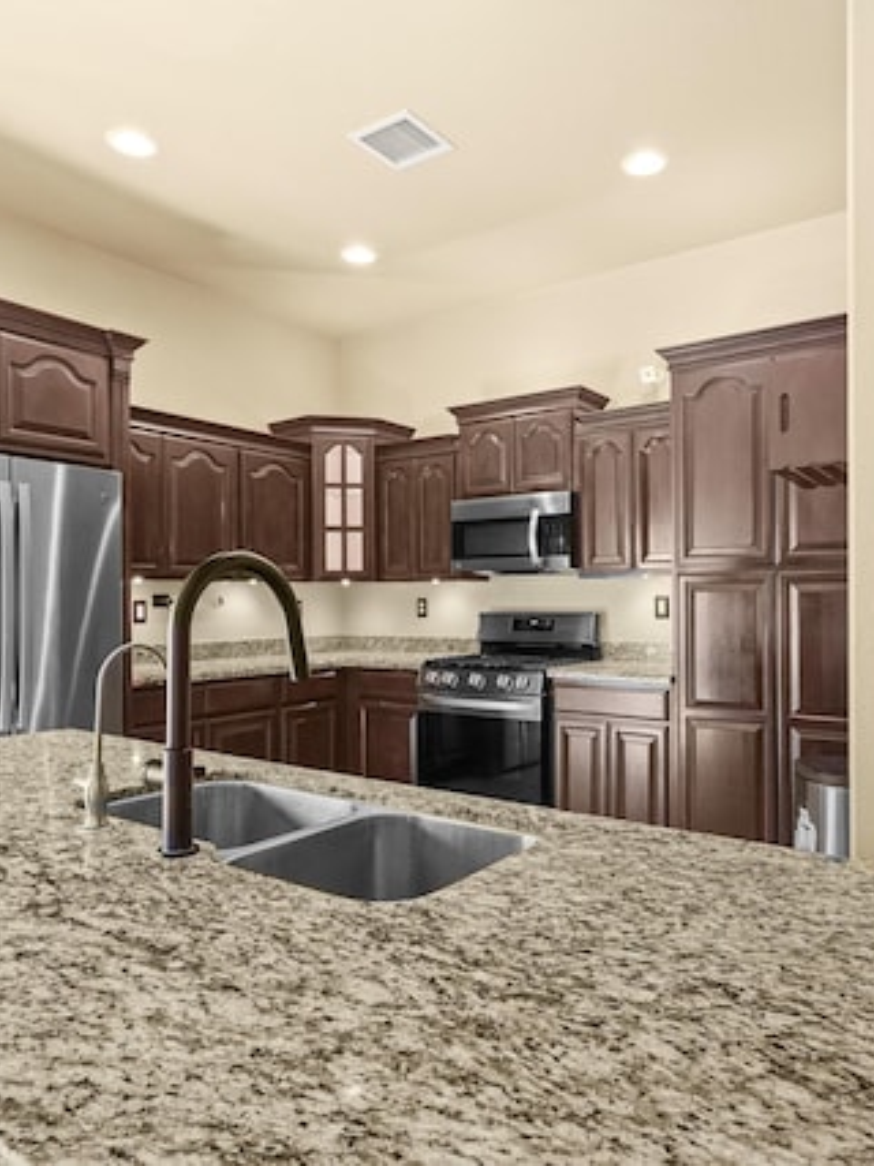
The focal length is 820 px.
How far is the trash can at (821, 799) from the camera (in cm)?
248.6
